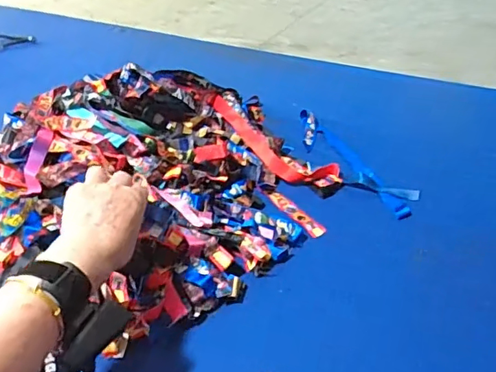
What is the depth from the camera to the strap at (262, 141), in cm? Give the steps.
Edges: (211, 105), (338, 179)
True size across the line of sight: about 23.3 cm
Apparent size = sqrt((338 - 211)^2 + (179 - 105)^2) = 147 px
Focal length: about 500 px
Depth = focal length * true size / apparent size = 500 * 23.3 / 147 = 79.3 cm
